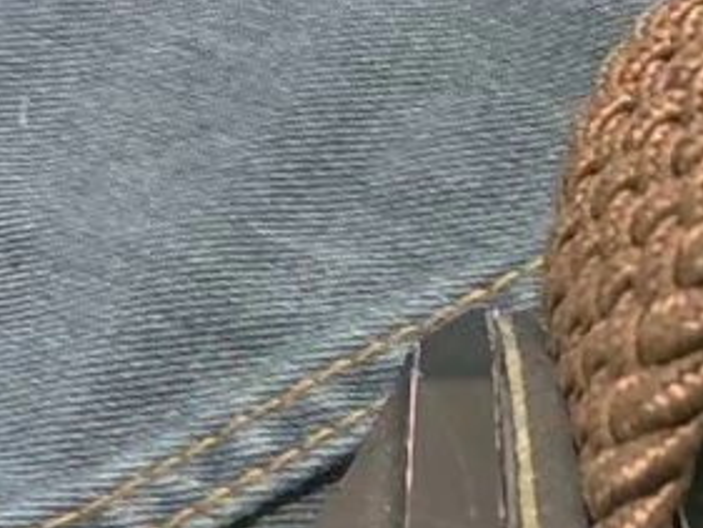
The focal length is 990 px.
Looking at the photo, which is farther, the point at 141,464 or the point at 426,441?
the point at 141,464

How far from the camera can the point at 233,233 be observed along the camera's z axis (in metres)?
0.118

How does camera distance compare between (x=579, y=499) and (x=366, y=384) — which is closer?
(x=579, y=499)

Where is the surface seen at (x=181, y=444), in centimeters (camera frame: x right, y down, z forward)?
(-1.8, 1.9, 10.9)

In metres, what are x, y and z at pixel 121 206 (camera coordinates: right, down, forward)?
(-0.027, -0.007, 0.124)

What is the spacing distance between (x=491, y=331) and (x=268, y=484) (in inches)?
1.47

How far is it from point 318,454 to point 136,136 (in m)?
0.049

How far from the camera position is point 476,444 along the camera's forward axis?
6.6cm

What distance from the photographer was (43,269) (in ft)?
0.409

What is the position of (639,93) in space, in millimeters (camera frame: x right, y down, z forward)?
(20, -12, 68)

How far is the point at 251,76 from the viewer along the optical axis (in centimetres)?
12.5

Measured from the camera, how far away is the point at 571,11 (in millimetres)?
113

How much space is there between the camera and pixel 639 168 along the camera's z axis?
0.065 meters

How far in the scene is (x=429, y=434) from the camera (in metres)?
0.067

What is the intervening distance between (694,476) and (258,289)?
6.3 cm

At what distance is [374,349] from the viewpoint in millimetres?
107

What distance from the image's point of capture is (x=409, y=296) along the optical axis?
0.356 ft

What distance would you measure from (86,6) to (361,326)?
0.203 feet

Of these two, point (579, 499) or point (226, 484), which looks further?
point (226, 484)
